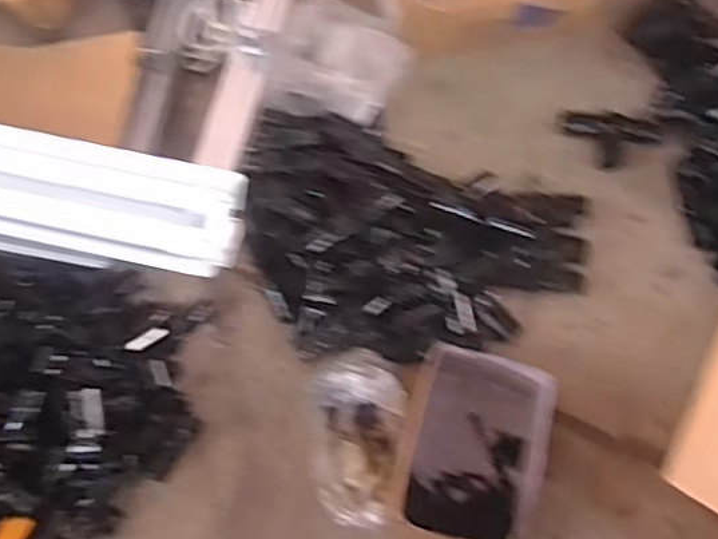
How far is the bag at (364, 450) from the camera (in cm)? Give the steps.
Edge pixels: (358, 350), (358, 528)
True span ~ 19.7 cm
Span in the image = 528 - 350 = 178 px
Focal length ~ 760 px
Distance = focal length * true span / span in the image = 760 * 19.7 / 178 = 84.1 cm
